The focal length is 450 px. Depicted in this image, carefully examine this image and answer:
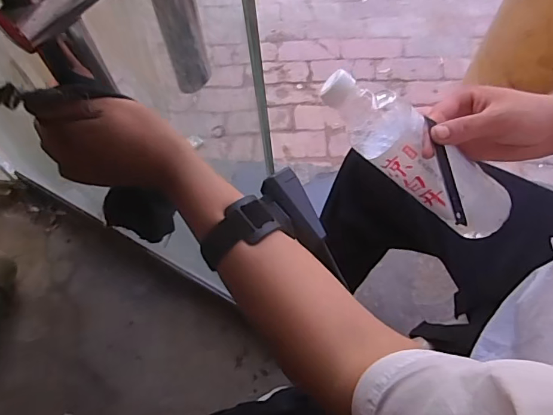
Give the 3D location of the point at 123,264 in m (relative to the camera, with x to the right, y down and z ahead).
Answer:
(-0.409, 0.151, 1.186)

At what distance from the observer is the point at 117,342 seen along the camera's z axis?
1085mm

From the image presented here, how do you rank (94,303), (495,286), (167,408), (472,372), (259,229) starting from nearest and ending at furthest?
(472,372), (259,229), (495,286), (167,408), (94,303)

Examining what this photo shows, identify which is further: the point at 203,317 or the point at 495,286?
the point at 203,317

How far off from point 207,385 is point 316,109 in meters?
1.03

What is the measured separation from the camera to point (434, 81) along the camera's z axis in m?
1.66

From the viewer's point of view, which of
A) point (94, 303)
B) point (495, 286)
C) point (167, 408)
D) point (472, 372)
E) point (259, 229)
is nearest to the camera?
point (472, 372)

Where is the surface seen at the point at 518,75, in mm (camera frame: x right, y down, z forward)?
(443, -241, 826)

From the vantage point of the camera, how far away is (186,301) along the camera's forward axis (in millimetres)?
1123

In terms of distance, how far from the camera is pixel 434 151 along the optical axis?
1.297 ft

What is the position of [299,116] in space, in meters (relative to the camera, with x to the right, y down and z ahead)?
(0.084, -0.329, 1.626)

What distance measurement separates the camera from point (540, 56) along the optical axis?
0.74m

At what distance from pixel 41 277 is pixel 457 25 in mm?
1769

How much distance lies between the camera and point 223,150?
1.56 m

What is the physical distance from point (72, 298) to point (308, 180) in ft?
2.29

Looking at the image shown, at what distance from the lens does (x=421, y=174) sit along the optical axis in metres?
0.42

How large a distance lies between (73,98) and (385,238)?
546 mm

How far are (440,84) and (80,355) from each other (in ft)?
4.78

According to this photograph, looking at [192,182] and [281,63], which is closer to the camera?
[192,182]

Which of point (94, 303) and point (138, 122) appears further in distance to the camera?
point (94, 303)

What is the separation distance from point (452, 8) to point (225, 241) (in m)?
1.95

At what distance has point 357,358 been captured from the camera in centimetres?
28.8

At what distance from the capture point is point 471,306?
53.3 centimetres
